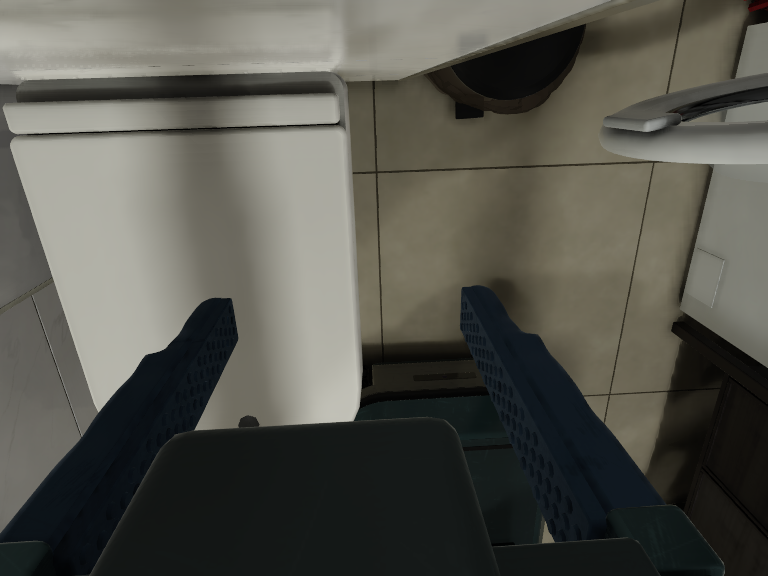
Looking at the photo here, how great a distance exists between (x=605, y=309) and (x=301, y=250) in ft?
2.837

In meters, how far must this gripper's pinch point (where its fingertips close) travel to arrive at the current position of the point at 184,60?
0.248

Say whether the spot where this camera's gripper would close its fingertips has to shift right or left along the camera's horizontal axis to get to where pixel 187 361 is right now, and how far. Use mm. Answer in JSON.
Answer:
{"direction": "left", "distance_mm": 40}

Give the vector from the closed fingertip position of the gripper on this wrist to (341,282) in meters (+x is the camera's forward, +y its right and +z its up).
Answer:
(0.393, -0.039, 0.016)

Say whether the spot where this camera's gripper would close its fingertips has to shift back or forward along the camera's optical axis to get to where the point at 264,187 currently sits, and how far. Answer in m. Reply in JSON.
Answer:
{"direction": "forward", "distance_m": 0.345}

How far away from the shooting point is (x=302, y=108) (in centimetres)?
48.2

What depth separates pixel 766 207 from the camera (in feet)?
2.817

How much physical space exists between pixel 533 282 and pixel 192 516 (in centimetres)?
111.0

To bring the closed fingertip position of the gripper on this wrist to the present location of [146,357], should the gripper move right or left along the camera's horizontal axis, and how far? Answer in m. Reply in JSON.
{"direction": "left", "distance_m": 0.052}

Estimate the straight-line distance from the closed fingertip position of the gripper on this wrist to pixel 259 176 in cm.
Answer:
38.5

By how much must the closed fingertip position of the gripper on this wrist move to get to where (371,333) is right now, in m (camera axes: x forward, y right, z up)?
(0.947, -0.017, -0.101)

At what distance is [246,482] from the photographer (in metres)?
0.042

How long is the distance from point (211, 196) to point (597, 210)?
0.842 meters

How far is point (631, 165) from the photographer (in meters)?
0.992

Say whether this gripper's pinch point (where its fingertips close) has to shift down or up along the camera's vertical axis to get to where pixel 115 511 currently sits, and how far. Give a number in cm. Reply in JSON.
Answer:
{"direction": "down", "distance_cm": 3.1}

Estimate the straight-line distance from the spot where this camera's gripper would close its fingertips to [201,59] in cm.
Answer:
23.9

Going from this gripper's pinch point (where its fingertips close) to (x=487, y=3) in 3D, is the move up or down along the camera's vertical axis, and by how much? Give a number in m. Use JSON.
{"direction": "up", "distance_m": 0.096}

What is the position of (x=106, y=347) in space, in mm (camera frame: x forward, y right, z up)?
(578, -346, -74)

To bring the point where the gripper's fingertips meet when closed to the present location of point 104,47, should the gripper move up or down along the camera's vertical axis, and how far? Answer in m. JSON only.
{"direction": "up", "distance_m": 0.125}

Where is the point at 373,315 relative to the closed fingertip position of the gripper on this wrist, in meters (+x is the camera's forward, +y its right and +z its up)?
(0.929, -0.012, -0.056)
